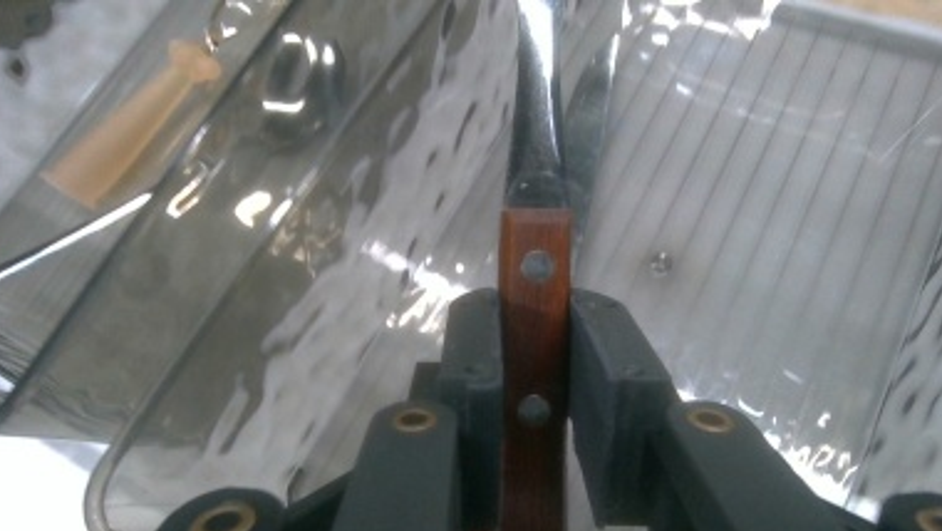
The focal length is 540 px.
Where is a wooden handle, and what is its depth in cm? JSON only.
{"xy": [105, 155], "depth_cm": 21.3}
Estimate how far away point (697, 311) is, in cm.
17.6
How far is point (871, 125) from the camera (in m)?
0.190
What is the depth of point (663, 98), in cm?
20.6
